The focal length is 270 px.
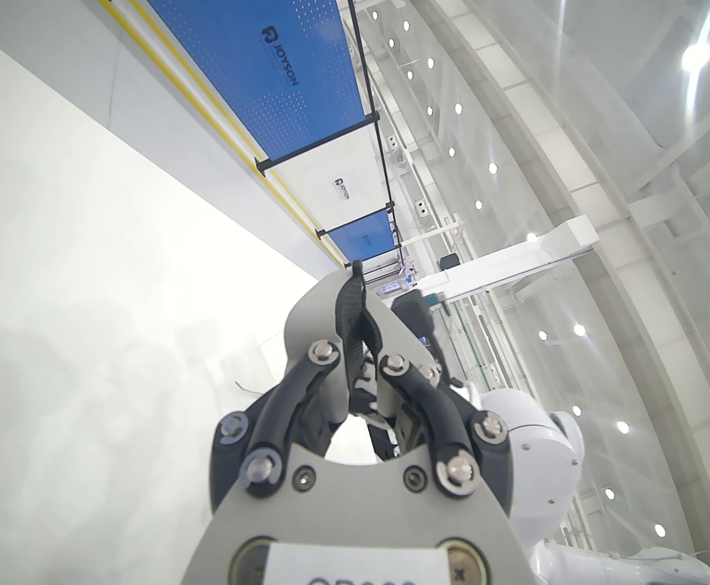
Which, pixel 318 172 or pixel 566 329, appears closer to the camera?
pixel 318 172

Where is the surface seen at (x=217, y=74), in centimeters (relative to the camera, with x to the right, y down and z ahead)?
(-86.8, -131.5, 151.2)

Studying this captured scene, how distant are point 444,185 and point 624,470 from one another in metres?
5.86

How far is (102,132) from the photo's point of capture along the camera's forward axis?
23.7 cm

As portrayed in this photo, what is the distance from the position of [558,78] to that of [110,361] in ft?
15.91

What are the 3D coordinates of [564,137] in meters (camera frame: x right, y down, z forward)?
(2.718, -2.068, 3.344)

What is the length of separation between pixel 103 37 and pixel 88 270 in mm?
1590

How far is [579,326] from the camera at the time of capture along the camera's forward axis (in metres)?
3.96

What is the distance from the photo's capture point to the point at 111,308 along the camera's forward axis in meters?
0.20

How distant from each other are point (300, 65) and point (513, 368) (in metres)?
5.99

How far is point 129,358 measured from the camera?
0.21 m

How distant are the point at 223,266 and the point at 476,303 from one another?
19.687 feet

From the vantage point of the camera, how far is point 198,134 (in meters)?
1.57

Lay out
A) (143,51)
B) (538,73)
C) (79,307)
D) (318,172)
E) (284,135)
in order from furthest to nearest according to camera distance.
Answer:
(538,73) → (318,172) → (284,135) → (143,51) → (79,307)

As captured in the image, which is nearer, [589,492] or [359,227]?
[359,227]

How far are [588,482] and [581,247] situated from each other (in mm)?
4422

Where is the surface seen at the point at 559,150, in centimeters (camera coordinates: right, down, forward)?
(261.7, -187.8, 333.7)

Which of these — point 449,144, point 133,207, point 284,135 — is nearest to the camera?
point 133,207

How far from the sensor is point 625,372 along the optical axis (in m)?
3.35

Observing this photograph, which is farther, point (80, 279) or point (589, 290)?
point (589, 290)

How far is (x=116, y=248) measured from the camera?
0.22 m

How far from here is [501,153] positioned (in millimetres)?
4244

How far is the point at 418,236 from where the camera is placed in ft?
18.00
